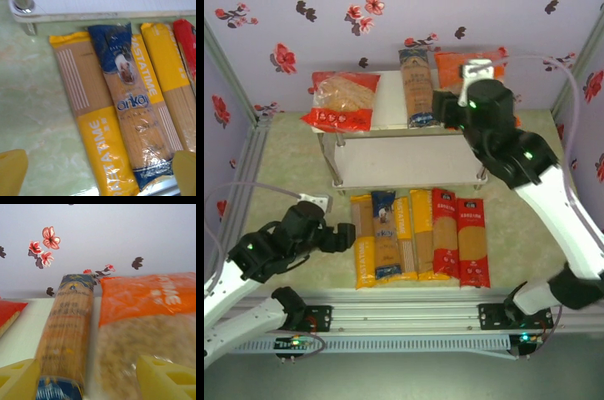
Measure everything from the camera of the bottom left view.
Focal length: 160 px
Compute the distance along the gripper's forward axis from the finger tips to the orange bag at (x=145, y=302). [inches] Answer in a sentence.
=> Moving straight along its axis, the tool tip reaches the level of the orange bag at (x=145, y=302) after 5.3 inches.
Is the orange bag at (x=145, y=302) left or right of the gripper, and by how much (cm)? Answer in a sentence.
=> Relative to the jaws, the side-to-side position of the orange bag at (x=145, y=302) is 8.4 centimeters to the right.
